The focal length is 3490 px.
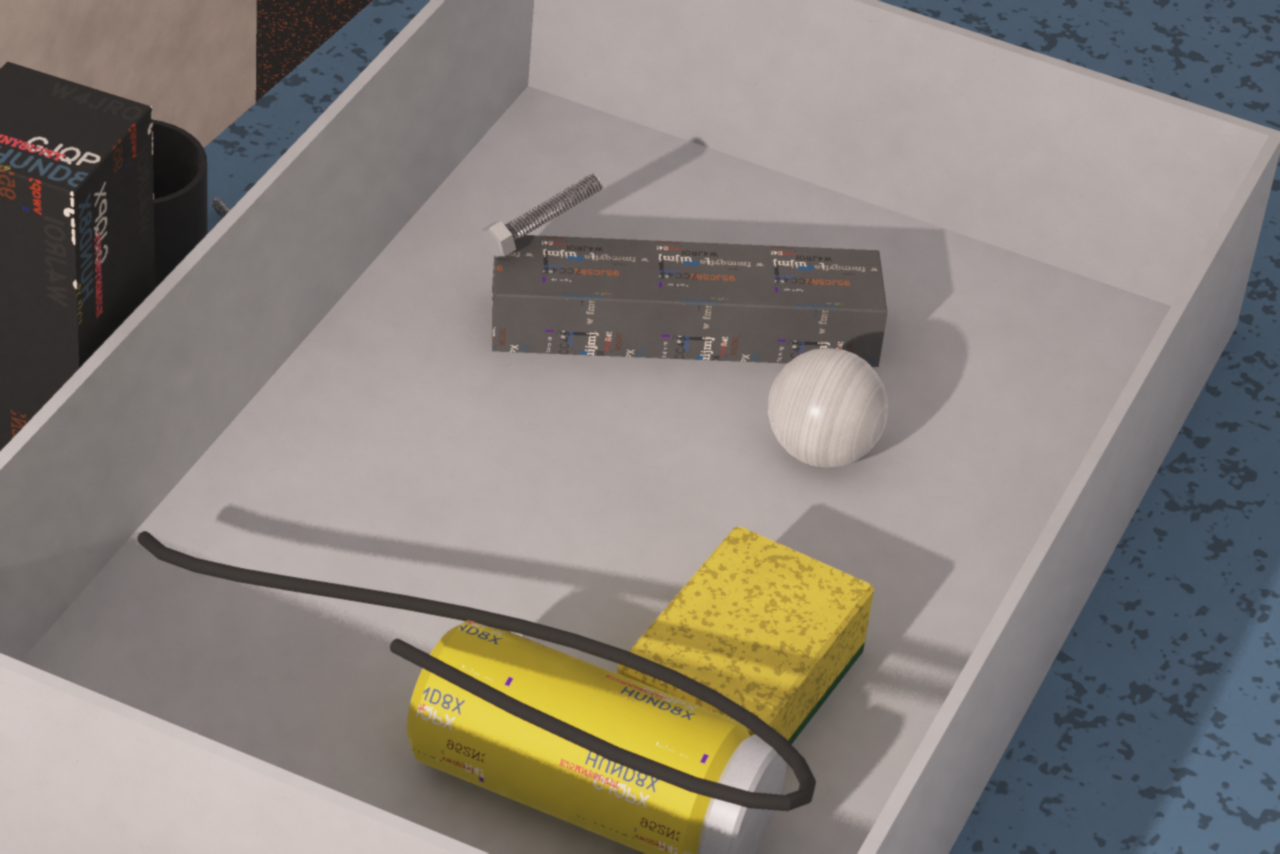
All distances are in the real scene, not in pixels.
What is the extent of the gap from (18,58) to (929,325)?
0.734m

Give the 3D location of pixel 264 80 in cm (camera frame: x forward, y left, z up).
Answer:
(318.4, 34.2, 31.6)

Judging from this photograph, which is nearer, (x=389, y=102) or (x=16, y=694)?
(x=16, y=694)

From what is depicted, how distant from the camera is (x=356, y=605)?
154.5 centimetres

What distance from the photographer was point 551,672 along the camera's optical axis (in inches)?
56.44

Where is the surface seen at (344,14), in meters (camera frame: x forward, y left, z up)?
(3.273, 0.277, 0.387)

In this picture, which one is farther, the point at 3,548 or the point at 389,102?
the point at 389,102

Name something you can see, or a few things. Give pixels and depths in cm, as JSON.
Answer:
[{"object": "jar", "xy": [580, 775], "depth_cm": 141.6}]

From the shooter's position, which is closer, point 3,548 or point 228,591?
point 3,548

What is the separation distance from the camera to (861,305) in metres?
1.676

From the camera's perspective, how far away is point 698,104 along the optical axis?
1.807 meters

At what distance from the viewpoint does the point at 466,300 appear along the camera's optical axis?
171.1 centimetres

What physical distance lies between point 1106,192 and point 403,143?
0.348 metres

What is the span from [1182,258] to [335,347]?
421 mm

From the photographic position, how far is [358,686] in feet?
4.948

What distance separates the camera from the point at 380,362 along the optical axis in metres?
1.671

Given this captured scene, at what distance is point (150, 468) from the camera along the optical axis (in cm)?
156.1

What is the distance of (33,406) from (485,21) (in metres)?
0.361
